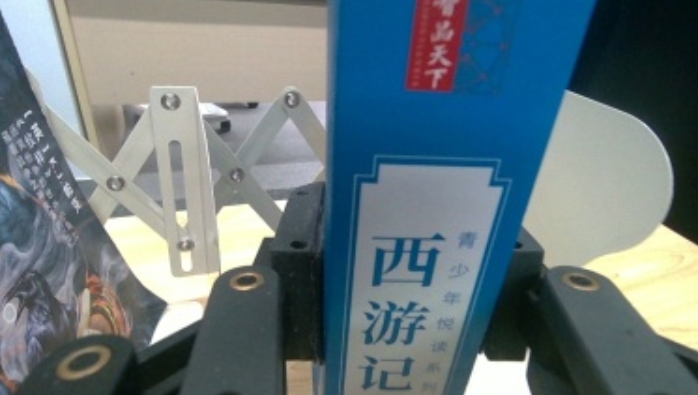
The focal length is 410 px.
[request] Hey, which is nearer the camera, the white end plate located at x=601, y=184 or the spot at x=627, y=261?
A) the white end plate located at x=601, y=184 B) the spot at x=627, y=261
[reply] A
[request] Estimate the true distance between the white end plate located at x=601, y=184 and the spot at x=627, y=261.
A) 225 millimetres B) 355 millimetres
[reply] A
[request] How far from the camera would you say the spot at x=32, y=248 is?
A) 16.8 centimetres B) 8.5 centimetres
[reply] A
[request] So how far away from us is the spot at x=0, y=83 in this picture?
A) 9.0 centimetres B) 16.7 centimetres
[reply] B
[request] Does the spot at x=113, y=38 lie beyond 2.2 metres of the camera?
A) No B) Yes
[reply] A
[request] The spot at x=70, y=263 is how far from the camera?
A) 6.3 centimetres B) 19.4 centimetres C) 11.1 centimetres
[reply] B
